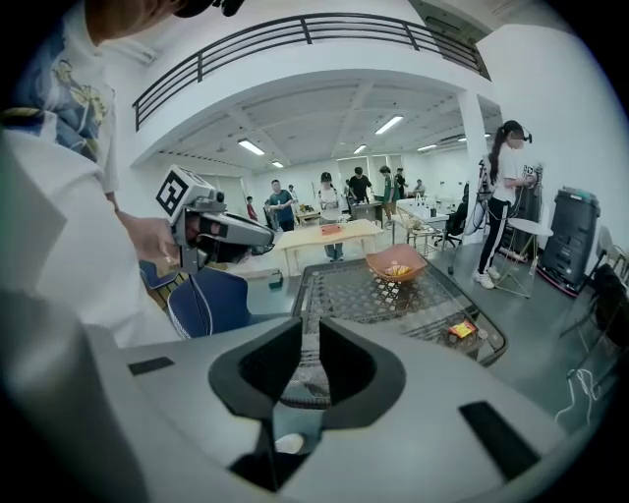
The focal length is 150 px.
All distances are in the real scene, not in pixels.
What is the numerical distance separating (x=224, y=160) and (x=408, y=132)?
5.993m

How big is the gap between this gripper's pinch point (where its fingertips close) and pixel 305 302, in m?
0.500

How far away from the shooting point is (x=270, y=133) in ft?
10.026

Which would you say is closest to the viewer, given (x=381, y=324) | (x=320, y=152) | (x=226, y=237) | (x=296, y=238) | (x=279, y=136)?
(x=226, y=237)

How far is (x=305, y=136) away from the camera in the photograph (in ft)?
11.812

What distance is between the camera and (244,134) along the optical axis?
2.593 metres

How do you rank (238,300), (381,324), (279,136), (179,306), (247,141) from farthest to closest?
1. (279,136)
2. (247,141)
3. (238,300)
4. (179,306)
5. (381,324)

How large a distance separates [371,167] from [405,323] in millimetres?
6178

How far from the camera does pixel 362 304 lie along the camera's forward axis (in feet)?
1.661

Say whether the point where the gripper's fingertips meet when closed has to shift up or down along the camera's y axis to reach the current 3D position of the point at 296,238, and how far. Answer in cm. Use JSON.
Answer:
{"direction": "up", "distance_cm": 20.3}

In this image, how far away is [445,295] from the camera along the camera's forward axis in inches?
16.30

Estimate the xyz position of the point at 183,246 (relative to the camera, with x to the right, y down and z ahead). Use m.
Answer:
(-0.200, -0.004, 0.185)

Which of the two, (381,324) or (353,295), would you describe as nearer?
(381,324)

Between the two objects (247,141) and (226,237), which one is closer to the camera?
(226,237)

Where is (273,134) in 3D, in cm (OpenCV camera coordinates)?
(-100.2, -289.6, 314.3)

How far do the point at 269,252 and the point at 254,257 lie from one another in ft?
1.413

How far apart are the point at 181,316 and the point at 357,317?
2.158 feet

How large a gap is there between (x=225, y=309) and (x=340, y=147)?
588.1 centimetres

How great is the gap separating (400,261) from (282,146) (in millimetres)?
5005

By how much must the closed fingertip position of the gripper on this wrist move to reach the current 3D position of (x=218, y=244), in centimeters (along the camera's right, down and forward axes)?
(-14.8, -6.0, 11.3)

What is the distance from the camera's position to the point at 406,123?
2970 mm

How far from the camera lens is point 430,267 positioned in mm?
565

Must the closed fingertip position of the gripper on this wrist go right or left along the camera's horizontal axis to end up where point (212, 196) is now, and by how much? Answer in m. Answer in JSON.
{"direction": "left", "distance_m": 0.159}

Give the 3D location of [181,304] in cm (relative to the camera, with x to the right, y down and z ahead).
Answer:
(-53.7, 22.6, 46.5)

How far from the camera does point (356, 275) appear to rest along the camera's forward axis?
0.678m

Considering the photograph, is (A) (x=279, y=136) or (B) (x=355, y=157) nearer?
(A) (x=279, y=136)

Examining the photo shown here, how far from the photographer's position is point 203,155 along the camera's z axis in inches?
120.96
